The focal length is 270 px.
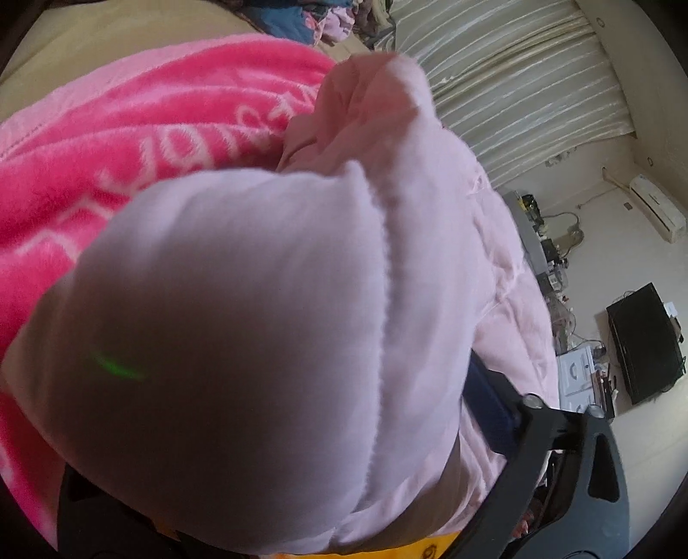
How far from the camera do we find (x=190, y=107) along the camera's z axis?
0.14 meters

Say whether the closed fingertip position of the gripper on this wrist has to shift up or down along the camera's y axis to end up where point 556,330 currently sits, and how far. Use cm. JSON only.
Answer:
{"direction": "down", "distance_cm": 35.3}

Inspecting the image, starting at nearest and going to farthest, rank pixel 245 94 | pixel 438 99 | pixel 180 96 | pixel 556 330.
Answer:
pixel 180 96
pixel 245 94
pixel 556 330
pixel 438 99

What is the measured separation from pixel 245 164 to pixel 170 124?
0.207 ft

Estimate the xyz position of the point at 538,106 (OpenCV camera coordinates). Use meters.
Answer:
(1.810, -1.558, 1.583)

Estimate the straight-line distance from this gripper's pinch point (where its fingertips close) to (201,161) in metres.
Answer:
0.14

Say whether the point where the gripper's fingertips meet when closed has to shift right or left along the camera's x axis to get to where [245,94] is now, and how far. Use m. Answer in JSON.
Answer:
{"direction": "left", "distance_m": 0.085}

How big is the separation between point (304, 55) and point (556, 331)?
1965 mm

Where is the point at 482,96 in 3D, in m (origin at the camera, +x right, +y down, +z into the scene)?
(1.240, -1.581, 1.729)

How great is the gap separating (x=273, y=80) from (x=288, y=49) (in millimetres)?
76

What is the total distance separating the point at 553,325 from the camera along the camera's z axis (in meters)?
1.40

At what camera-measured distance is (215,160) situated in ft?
0.48

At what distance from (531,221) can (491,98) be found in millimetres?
1318

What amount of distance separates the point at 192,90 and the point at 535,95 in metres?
2.76

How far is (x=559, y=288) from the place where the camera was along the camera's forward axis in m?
1.64

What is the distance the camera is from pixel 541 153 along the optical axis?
186.8 cm

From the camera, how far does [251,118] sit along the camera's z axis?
0.18m

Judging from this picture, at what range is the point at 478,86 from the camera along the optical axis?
1666mm

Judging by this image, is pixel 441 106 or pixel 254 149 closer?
pixel 254 149

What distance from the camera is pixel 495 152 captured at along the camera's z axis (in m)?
2.10

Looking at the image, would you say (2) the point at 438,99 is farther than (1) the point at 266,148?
Yes

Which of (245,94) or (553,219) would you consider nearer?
(245,94)

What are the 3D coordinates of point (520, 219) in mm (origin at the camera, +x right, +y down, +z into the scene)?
(1672, -515, 2073)

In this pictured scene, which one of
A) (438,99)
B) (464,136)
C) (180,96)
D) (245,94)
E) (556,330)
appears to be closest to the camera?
(180,96)

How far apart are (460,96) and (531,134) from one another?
0.81 m

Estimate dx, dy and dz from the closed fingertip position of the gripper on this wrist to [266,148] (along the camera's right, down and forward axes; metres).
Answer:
(-0.058, -0.130, 0.050)

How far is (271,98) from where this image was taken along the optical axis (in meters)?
0.20
